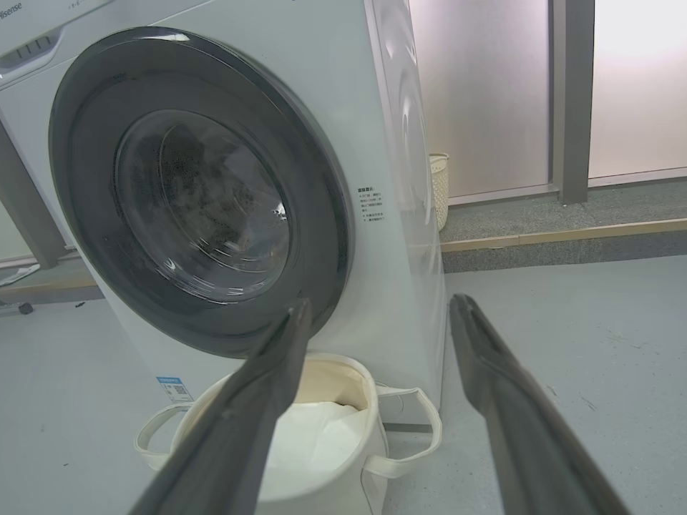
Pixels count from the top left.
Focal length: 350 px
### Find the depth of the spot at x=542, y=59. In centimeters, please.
114.1 centimeters

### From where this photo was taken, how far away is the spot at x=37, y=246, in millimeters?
2178 millimeters

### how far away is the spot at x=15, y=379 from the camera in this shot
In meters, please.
1.335 meters

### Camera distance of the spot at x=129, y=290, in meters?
0.654 meters

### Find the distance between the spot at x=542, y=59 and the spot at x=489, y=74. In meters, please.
0.183 meters

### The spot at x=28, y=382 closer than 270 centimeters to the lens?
Yes

